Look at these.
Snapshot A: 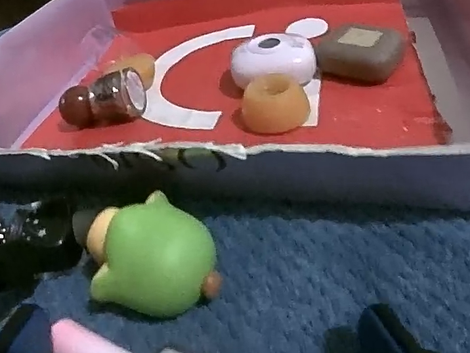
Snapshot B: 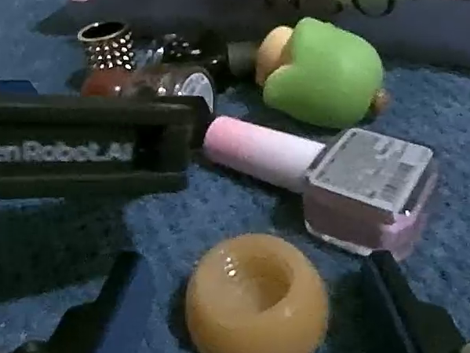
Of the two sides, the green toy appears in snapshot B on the right.
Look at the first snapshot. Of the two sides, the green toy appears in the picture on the left.
